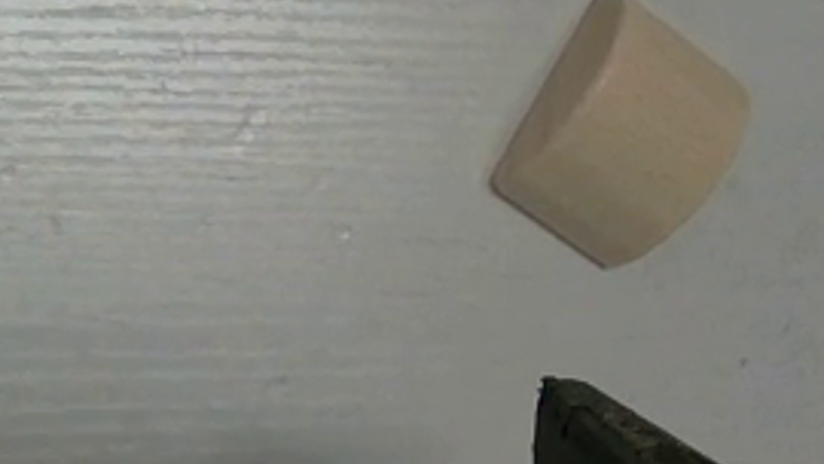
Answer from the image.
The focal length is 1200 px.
the tan block located at (621, 129) span across = 3.5 centimeters
